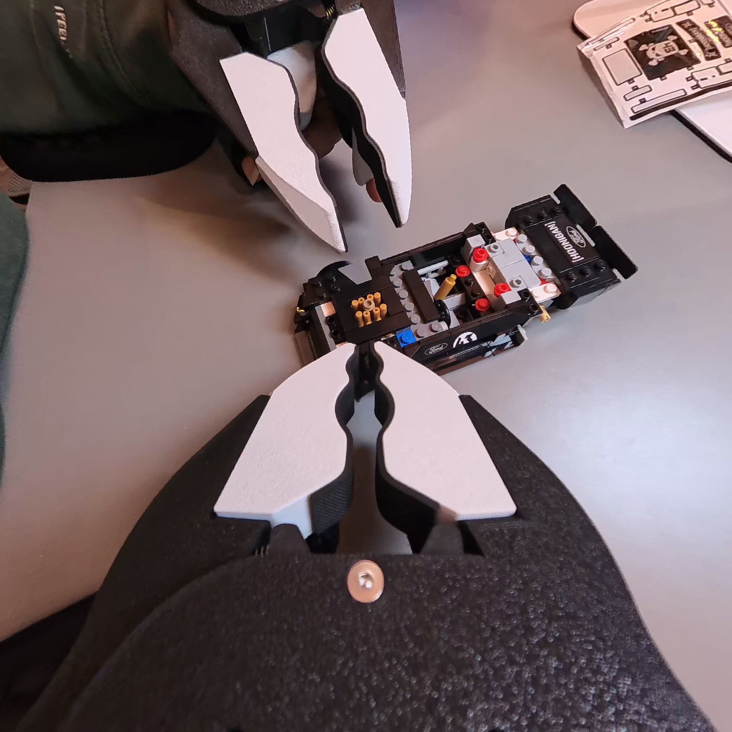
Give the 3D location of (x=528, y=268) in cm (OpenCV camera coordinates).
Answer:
(8.5, -5.1, 16.2)

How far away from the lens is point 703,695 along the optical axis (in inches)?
4.59

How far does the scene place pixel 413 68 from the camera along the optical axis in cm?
26.9

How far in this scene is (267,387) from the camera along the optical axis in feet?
0.580

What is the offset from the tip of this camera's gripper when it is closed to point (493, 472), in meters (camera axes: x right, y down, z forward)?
(0.030, 0.033, -0.072)

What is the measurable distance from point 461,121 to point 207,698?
0.322 metres

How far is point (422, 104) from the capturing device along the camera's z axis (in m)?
0.252

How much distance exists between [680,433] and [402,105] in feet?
0.680

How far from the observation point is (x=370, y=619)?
0.045m

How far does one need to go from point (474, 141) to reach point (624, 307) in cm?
16.2

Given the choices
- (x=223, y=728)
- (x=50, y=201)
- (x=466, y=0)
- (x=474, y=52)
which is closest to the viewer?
(x=223, y=728)

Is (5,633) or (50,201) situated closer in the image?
(5,633)

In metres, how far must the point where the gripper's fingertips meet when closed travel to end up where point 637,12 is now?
0.388

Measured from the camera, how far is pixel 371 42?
141mm

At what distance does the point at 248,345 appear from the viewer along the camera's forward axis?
0.615 ft

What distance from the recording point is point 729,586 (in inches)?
5.00

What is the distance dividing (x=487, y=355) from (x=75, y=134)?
35.4 centimetres

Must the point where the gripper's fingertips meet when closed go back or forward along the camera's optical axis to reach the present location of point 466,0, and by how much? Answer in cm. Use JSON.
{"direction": "forward", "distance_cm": 15.5}

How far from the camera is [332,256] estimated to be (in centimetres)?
20.6

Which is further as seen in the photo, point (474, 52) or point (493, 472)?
point (474, 52)

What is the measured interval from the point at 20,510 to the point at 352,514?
0.179 meters

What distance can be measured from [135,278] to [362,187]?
0.173 m

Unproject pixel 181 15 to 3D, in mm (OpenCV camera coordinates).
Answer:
(-78, -148, 130)

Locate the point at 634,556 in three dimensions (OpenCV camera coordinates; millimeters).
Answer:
(117, 83, 134)

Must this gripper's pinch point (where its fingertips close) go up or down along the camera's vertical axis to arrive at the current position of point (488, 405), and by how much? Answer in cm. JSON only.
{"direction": "down", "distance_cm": 2.9}

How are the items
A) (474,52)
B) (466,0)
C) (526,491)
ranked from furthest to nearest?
(466,0), (474,52), (526,491)
